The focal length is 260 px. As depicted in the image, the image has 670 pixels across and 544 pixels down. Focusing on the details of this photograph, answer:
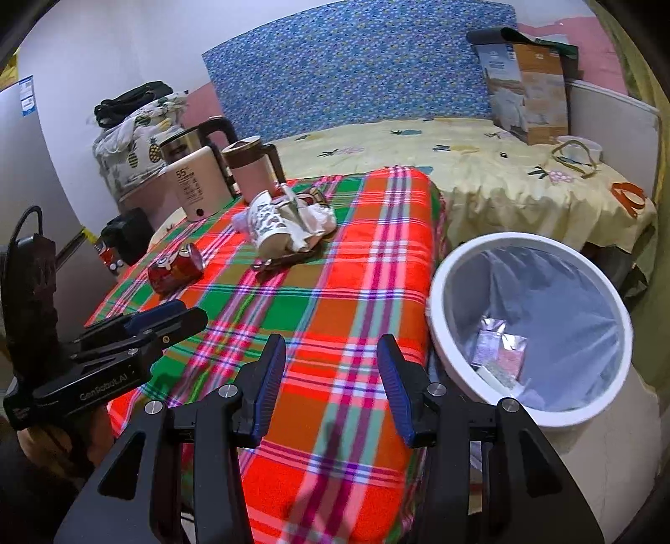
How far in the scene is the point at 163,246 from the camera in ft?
1.615

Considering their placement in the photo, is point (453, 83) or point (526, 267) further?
point (453, 83)

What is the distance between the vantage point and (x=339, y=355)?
8.11 inches

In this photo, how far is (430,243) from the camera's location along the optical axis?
0.307m

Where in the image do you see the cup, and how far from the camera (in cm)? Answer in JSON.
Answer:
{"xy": [284, 230], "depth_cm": 29.9}

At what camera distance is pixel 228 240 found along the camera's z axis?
1.373ft

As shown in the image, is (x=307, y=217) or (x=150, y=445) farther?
(x=307, y=217)

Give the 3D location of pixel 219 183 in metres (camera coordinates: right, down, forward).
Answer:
(-0.253, -0.221, 0.540)

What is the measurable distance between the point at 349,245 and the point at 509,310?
247 millimetres

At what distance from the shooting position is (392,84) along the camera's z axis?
3.555ft

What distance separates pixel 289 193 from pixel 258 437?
0.287 m

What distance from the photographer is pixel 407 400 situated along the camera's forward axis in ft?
0.243

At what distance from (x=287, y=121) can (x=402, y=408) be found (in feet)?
5.374

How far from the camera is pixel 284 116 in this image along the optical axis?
52.04 inches

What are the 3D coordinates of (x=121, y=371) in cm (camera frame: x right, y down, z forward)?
(-10.7, 4.9, 9.6)

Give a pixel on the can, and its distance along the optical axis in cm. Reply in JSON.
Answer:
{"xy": [176, 268], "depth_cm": 32.1}

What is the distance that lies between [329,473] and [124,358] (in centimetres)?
14.3

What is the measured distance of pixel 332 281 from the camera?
277 millimetres

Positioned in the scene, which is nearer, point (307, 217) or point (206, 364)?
point (206, 364)

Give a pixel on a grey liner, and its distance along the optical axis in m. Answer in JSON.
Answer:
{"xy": [531, 330], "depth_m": 0.269}
